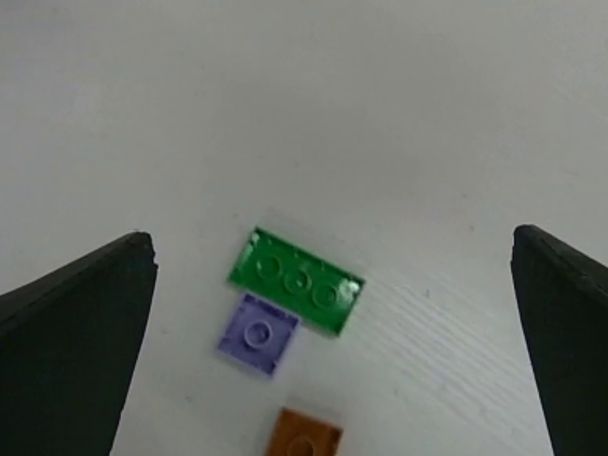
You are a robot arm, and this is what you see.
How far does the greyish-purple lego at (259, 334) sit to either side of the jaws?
Left by 1.6 inches

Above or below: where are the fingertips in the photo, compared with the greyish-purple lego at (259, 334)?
Above

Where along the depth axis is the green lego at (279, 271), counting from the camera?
12.5 inches

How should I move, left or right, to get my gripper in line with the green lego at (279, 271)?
Left

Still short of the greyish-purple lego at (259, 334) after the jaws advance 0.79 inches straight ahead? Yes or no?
Yes

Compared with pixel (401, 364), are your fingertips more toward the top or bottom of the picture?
Top

